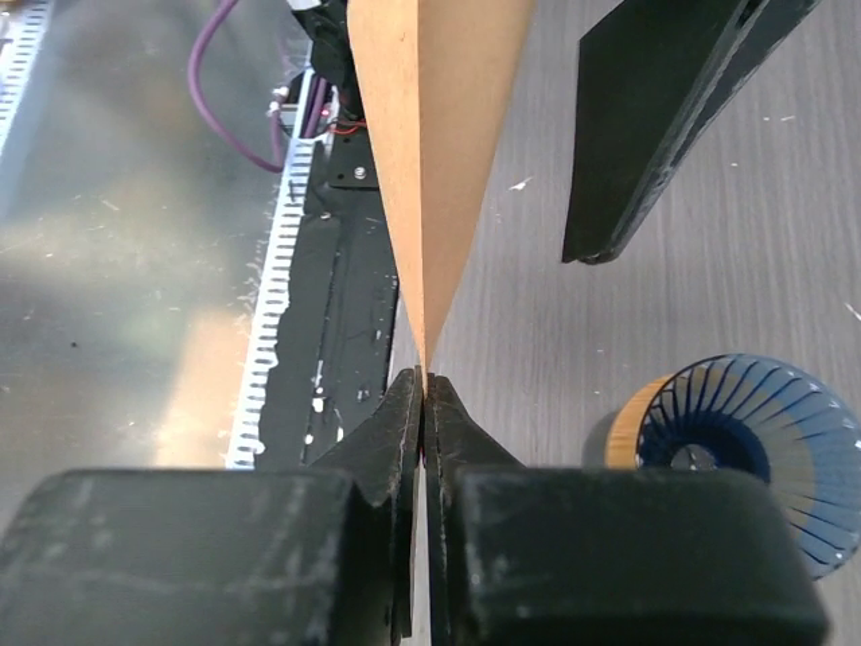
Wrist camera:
1. Work out how far the gripper fingertips are from the filter. Roughly is fine. Tell me briefly.
Roughly 195 mm.
